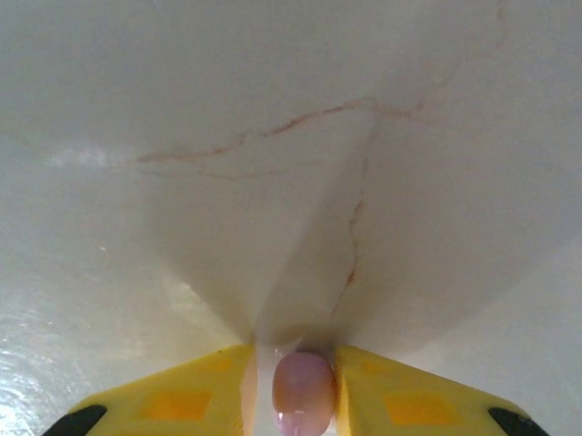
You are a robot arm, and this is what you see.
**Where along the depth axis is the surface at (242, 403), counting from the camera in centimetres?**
7.2 cm

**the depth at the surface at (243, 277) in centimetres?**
7.7 cm

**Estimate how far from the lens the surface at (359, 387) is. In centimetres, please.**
7.0 cm

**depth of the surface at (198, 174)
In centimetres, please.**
6.3 cm

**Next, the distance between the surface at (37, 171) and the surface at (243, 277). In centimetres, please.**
3.9 cm

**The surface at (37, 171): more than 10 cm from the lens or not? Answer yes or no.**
no

